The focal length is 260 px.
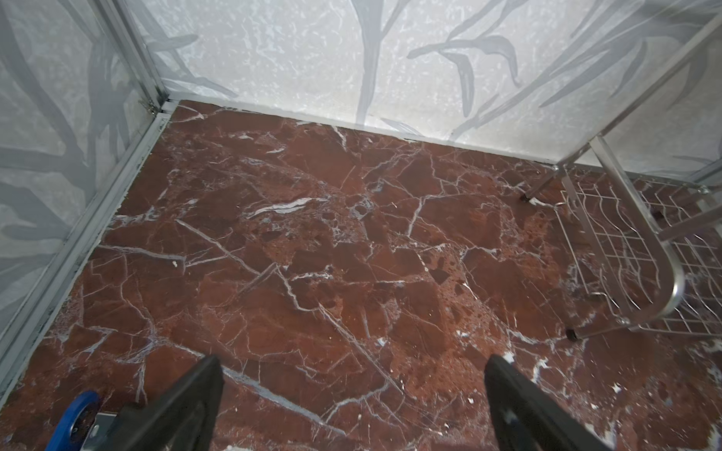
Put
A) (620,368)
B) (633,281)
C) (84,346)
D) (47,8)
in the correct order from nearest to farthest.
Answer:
(84,346) < (47,8) < (620,368) < (633,281)

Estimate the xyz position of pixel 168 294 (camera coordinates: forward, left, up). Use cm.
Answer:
(31.1, 23.4, -7.8)

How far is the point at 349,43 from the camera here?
42.2 centimetres

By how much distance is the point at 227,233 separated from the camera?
14.15 inches

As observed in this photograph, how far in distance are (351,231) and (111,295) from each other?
0.303 metres

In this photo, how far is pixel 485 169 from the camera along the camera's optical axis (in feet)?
1.715

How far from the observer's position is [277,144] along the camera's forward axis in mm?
454

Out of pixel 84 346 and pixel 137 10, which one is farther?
pixel 137 10

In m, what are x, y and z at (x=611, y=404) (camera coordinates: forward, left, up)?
(0.350, -0.330, -0.221)

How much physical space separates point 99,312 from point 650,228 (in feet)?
2.075

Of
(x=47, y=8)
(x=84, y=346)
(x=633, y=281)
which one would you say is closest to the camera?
(x=84, y=346)

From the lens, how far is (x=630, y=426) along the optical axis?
341mm

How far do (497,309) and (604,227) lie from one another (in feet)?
1.041

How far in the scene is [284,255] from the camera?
1.180ft

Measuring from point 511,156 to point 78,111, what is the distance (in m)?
0.747

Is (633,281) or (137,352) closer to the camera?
(137,352)

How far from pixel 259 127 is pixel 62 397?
40.3 centimetres

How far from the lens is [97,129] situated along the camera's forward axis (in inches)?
15.42

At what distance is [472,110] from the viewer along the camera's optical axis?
0.516 m

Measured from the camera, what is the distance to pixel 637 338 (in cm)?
40.6

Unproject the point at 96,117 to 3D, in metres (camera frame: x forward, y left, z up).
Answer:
(0.387, 0.405, 0.154)

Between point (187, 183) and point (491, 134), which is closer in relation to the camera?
point (187, 183)

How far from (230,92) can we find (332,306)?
1.402ft
